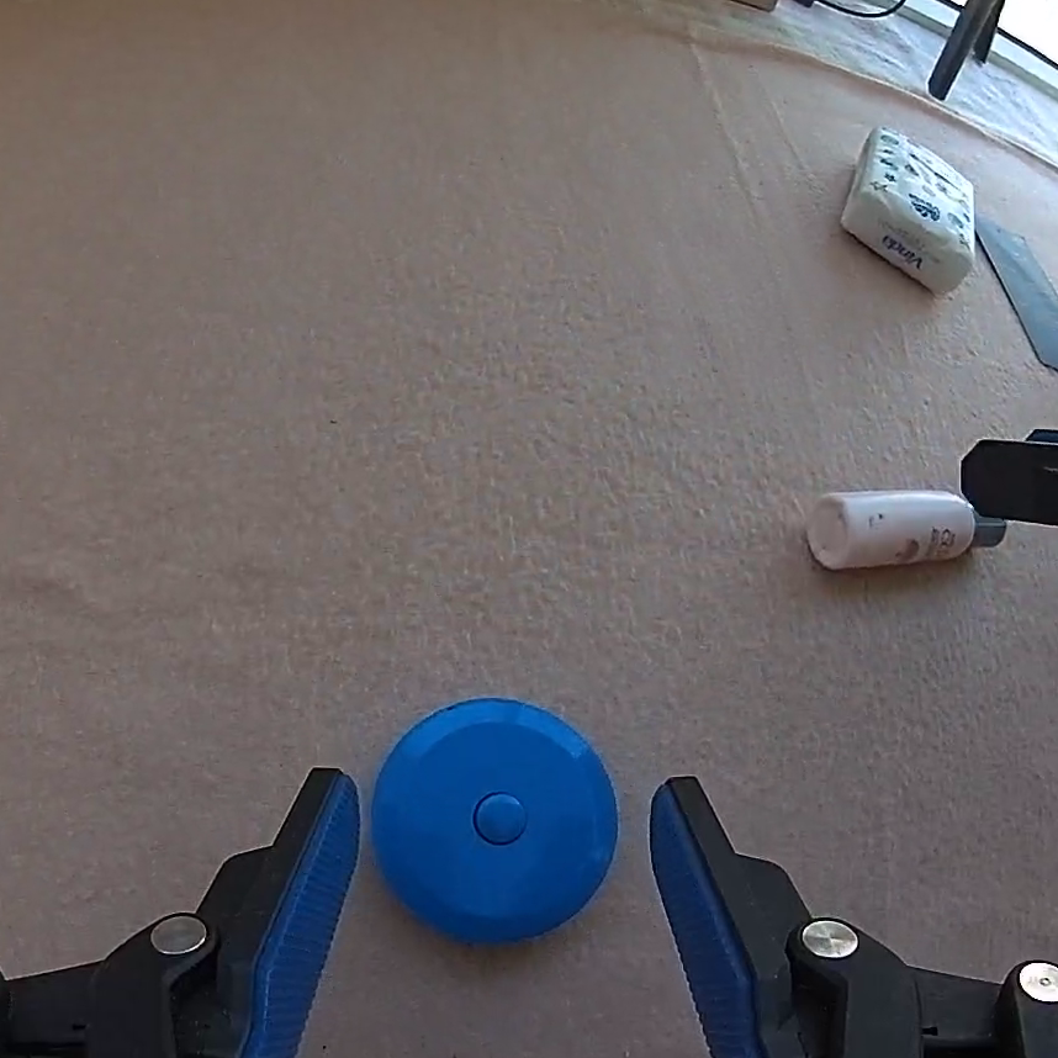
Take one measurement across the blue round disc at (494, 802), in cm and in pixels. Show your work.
Real span ~ 5.0 cm
Edges: (494, 699), (494, 942)
Span in the image = 942 - 699 = 243 px
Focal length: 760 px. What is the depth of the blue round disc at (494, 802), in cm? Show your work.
Depth = focal length * real span / span in the image = 760 * 5.0 / 243 = 15.6 cm
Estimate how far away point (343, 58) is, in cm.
25.0
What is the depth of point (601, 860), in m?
0.148
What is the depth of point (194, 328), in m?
0.191
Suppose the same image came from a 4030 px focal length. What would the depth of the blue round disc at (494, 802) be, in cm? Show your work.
Depth = focal length * real span / span in the image = 4030 * 5.0 / 243 = 82.9 cm
